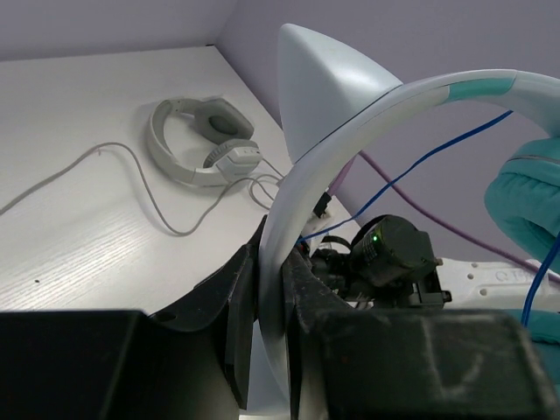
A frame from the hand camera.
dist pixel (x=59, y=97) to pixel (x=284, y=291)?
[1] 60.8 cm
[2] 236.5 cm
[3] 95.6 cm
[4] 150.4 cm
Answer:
1
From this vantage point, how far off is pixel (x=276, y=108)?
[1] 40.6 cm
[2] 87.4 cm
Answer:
2
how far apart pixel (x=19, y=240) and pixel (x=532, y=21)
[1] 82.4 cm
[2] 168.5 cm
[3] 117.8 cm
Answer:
1
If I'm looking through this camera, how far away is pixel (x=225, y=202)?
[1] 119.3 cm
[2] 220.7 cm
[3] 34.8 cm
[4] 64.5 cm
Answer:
4
